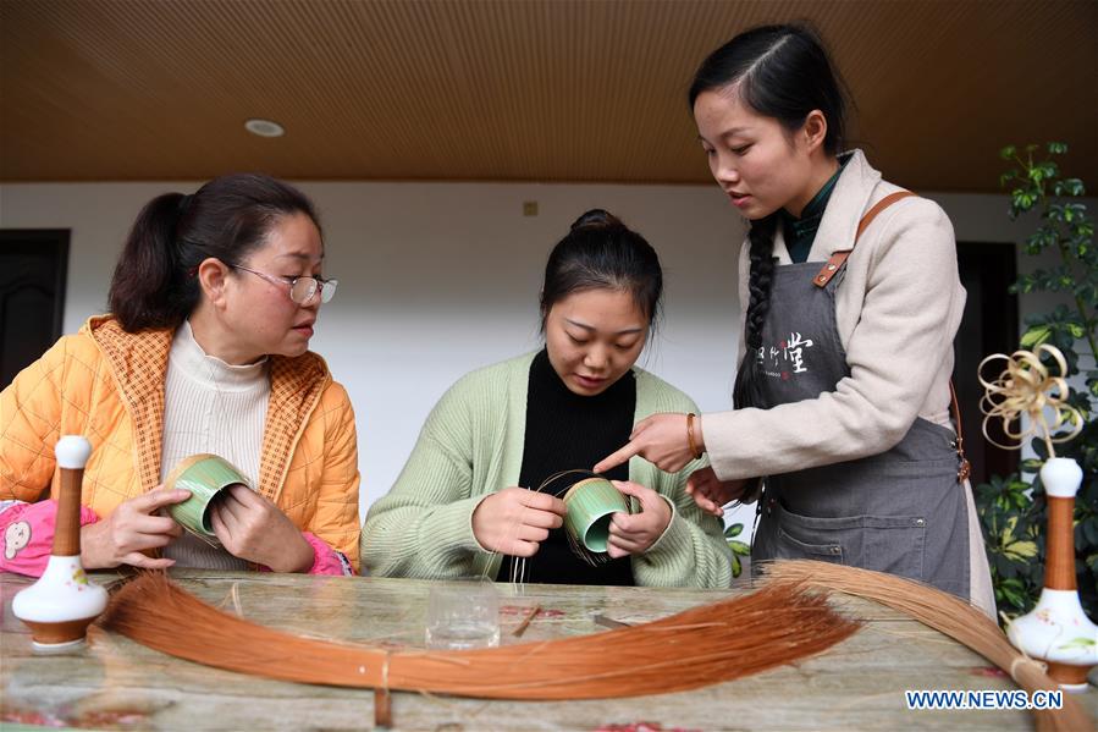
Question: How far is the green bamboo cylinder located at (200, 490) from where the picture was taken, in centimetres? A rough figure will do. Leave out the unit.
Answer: 90

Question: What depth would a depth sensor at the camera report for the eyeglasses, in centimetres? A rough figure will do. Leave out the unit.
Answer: 114

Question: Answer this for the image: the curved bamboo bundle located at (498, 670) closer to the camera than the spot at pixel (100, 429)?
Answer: yes

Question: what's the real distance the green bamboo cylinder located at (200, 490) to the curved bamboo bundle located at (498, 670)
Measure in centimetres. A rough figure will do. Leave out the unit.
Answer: 37

